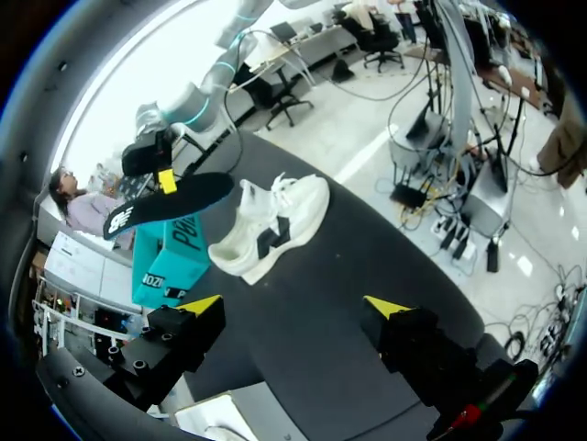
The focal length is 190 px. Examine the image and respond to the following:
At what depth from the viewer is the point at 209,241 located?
1.892 ft

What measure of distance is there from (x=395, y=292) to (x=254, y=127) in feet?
9.509

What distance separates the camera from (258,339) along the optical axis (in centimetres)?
35.3

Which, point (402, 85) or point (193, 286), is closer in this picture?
point (193, 286)

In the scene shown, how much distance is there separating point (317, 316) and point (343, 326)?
0.052 m

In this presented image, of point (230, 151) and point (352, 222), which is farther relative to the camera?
point (230, 151)

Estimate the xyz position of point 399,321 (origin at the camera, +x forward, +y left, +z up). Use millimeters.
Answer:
(67, -45, -41)

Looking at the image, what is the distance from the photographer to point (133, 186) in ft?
6.918

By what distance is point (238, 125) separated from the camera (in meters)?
2.948

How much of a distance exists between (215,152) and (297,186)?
28.87 inches

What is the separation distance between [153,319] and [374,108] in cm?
215.2

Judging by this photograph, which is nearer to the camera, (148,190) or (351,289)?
(351,289)

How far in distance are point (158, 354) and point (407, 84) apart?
2685 mm

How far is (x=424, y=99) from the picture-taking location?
1.336 metres

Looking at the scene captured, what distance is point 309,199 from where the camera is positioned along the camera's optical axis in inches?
14.95

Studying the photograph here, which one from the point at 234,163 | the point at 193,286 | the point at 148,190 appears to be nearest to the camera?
the point at 193,286

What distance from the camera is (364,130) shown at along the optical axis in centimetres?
151.2

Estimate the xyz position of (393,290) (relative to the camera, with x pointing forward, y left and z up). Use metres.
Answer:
(0.278, -0.165, -0.108)

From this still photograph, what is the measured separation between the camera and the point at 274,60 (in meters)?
2.000

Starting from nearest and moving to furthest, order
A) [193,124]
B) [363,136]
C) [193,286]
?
1. [193,124]
2. [193,286]
3. [363,136]

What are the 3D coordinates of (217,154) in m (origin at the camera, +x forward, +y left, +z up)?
(0.876, 0.384, 0.355)

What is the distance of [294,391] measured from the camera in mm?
265

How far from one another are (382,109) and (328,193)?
1.769 meters
